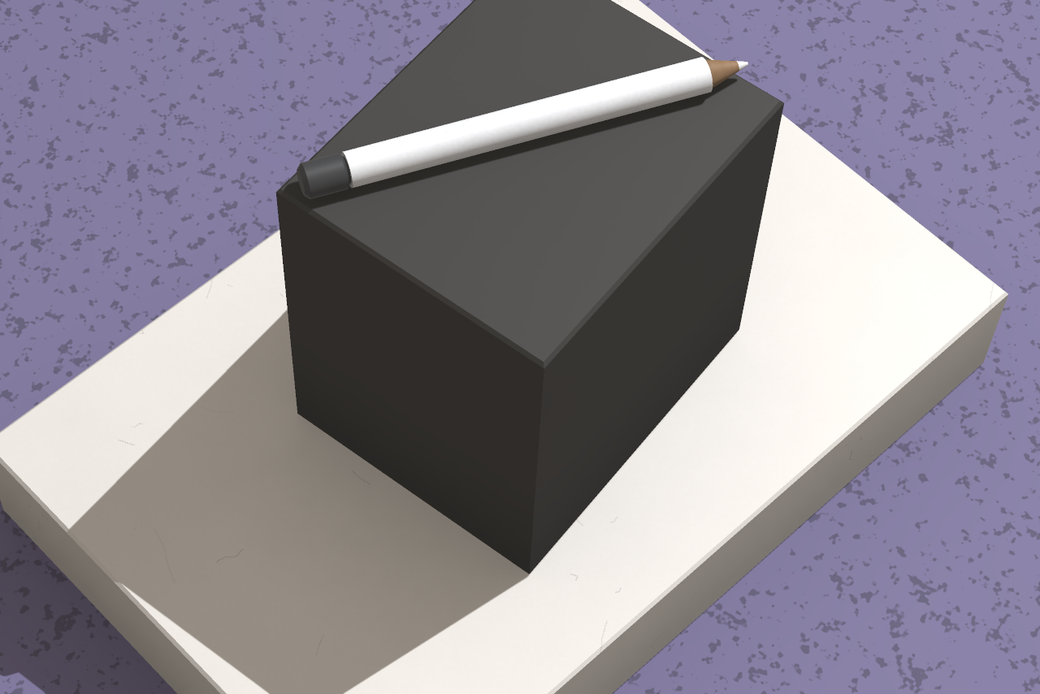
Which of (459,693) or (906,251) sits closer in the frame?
(459,693)

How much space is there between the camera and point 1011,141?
65.9 centimetres

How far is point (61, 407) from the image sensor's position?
22.20 inches

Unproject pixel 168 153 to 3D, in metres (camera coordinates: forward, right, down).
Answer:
(0.648, -0.097, -0.053)

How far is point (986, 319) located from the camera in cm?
59.2

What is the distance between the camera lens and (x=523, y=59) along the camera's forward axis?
20.03 inches

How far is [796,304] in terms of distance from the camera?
23.08 inches

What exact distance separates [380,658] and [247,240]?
148 mm

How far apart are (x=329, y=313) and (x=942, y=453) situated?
0.586ft

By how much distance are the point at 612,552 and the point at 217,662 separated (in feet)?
0.309

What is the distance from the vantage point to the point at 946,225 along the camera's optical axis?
643 mm

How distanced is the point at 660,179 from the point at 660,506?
0.313 feet

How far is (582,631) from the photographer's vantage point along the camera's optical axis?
0.536 meters

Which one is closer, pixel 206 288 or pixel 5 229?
pixel 206 288

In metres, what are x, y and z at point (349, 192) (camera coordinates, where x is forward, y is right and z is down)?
(0.488, -0.035, -0.032)

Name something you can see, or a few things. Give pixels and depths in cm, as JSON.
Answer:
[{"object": "box", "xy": [525, 270], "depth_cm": 47.9}]

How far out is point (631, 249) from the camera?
483 millimetres

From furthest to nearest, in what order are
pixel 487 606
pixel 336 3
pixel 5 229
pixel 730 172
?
pixel 336 3 > pixel 5 229 > pixel 487 606 > pixel 730 172
